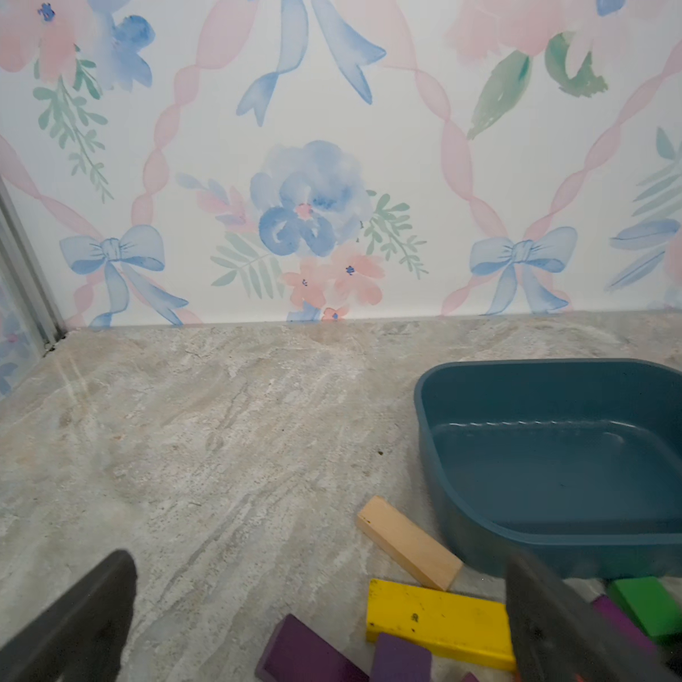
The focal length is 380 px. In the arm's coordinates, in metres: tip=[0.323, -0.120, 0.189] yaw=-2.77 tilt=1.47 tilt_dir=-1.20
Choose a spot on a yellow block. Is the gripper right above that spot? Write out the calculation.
Yellow block: pixel (460, 626)
Spot straight below the gripper: below the picture
Error right in the picture ≈ 0.081 m
Error up in the picture ≈ 0.056 m
Picture right, in the arm's axes = (cos(yaw), sin(yaw)) = (cos(-2.77), sin(-2.77)) = (-0.932, -0.363)
Picture up, in the arm's axes = (-sin(yaw), cos(yaw)) = (0.363, -0.932)
Move = error right × picture right + error up × picture up = 0.081 × (-0.932, -0.363) + 0.056 × (0.363, -0.932) = (-0.055, -0.082) m
Target = tip + move = (0.323, -0.120) + (-0.055, -0.082) = (0.268, -0.202) m
Distance to move = √((-0.055)² + (-0.082)²) = 0.099 m
Lined up (within 0.02 m)? 0.099 ≥ 0.02, so no
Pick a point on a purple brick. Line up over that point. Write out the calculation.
Purple brick: pixel (300, 657)
Spot straight below the gripper: below the picture
Error right in the picture ≈ -0.013 m
Error up in the picture ≈ 0.041 m
Picture right, in the arm's axes = (cos(yaw), sin(yaw)) = (cos(-2.77), sin(-2.77)) = (-0.932, -0.363)
Picture up, in the arm's axes = (-sin(yaw), cos(yaw)) = (0.363, -0.932)
Move = error right × picture right + error up × picture up = -0.013 × (-0.932, -0.363) + 0.041 × (0.363, -0.932) = (0.027, -0.033) m
Target = tip + move = (0.323, -0.120) + (0.027, -0.033) = (0.350, -0.153) m
Distance to move = √(0.027² + (-0.033)²) = 0.043 m
Lined up to begin with (within 0.02 m)? 0.043 ≥ 0.02, so no
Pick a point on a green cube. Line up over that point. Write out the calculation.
Green cube: pixel (641, 595)
Spot straight below the gripper: below the picture
Error right in the picture ≈ 0.197 m
Error up in the picture ≈ 0.069 m
Picture right, in the arm's axes = (cos(yaw), sin(yaw)) = (cos(-2.77), sin(-2.77)) = (-0.932, -0.363)
Picture up, in the arm's axes = (-sin(yaw), cos(yaw)) = (0.363, -0.932)
Move = error right × picture right + error up × picture up = 0.197 × (-0.932, -0.363) + 0.069 × (0.363, -0.932) = (-0.159, -0.136) m
Target = tip + move = (0.323, -0.120) + (-0.159, -0.136) = (0.164, -0.256) m
Distance to move = √((-0.159)² + (-0.136)²) = 0.209 m
Lined up to begin with (within 0.02 m)? 0.209 ≥ 0.02, so no
